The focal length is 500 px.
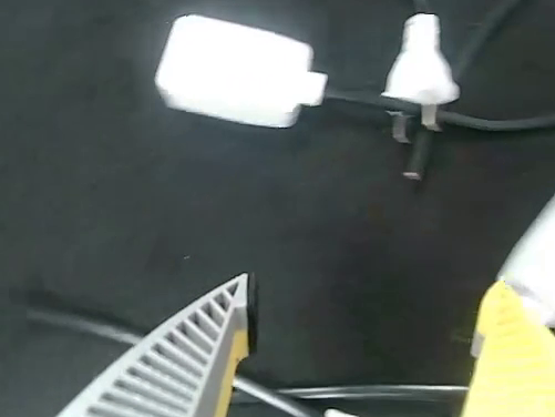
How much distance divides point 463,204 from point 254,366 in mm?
96

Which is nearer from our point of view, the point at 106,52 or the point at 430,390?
the point at 430,390

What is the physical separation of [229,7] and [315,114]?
0.058 m

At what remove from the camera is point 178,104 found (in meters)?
0.189

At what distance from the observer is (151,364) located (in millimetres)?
97

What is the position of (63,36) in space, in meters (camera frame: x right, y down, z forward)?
(-0.087, -0.070, 0.206)

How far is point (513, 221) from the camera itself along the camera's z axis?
0.185 metres

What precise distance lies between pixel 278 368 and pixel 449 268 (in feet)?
0.232

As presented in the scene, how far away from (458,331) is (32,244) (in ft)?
0.516

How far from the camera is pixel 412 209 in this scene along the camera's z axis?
0.615ft

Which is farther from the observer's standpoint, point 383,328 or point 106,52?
point 106,52

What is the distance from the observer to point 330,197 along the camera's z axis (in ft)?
0.620

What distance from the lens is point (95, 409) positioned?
0.084 meters

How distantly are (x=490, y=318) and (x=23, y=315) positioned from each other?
15.6 cm

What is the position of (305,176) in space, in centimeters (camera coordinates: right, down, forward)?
(1.1, -1.2, 19.1)

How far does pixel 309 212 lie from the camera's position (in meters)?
0.188

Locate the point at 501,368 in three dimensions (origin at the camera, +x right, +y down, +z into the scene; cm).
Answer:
(4.1, 3.0, 9.3)

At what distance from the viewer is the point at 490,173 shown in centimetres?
19.0

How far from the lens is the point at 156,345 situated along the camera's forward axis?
0.101 meters

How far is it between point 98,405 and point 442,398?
0.417ft
